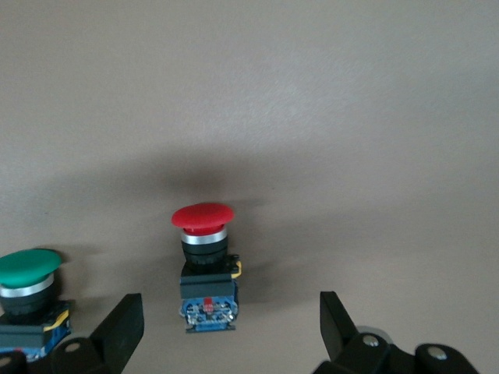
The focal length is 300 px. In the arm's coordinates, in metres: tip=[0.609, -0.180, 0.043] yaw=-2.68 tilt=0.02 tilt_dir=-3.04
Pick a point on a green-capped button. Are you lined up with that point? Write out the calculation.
Green-capped button: at (25, 268)
Where the gripper would land: (233, 272)
Gap right in the image ≈ -0.131 m
Gap up in the image ≈ 0.007 m
Image right, in the arm's axes = (cos(yaw), sin(yaw)) = (cos(-2.68), sin(-2.68)) = (-0.895, -0.445)
Image up, in the arm's axes = (-sin(yaw), cos(yaw)) = (0.445, -0.895)
Move = gap right × image right + gap up × image up = -0.131 × (-0.895, -0.445) + 0.007 × (0.445, -0.895) = (0.120, 0.052) m
New position = tip + move = (0.609, -0.180) + (0.120, 0.052) = (0.729, -0.128) m
Distance to move = √(0.120² + 0.052²) = 0.131 m
Lined up (within 0.02 m)? 0.131 ≥ 0.02, so no
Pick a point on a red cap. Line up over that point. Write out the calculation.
Red cap: at (205, 218)
Where the gripper would land: (233, 272)
Gap right in the image ≈ -0.016 m
Gap up in the image ≈ 0.037 m
Image right, in the arm's axes = (cos(yaw), sin(yaw)) = (cos(-2.68), sin(-2.68)) = (-0.895, -0.445)
Image up, in the arm's axes = (-sin(yaw), cos(yaw)) = (0.445, -0.895)
Move = gap right × image right + gap up × image up = -0.016 × (-0.895, -0.445) + 0.037 × (0.445, -0.895) = (0.031, -0.026) m
New position = tip + move = (0.609, -0.180) + (0.031, -0.026) = (0.640, -0.206) m
Distance to move = √(0.031² + (-0.026)²) = 0.040 m
Lined up already (within 0.02 m)? 0.040 ≥ 0.02, so no
